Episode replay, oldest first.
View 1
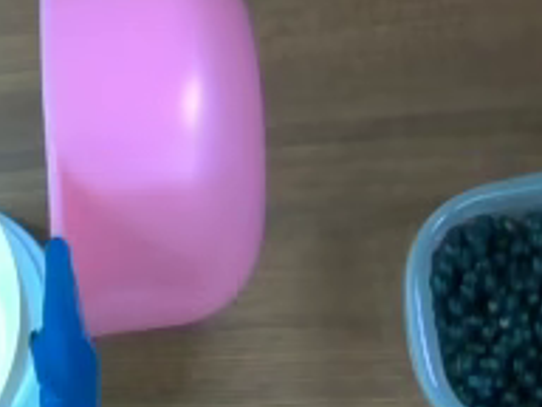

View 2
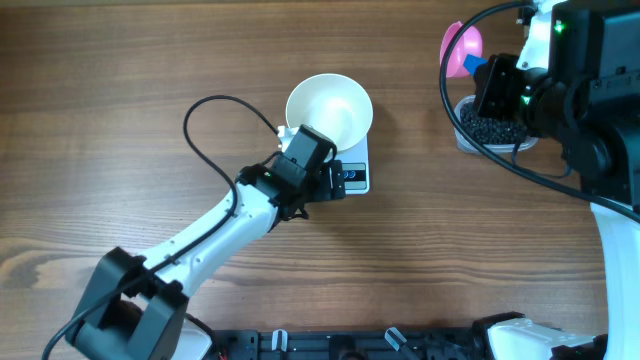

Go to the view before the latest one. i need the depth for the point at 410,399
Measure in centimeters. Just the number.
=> 47.1
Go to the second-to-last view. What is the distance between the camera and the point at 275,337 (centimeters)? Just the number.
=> 48.5
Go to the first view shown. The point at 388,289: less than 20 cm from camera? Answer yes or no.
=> no
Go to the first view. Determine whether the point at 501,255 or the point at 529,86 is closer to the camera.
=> point at 501,255
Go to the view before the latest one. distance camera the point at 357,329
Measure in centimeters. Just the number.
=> 48.4
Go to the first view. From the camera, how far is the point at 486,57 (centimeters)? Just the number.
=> 52.4
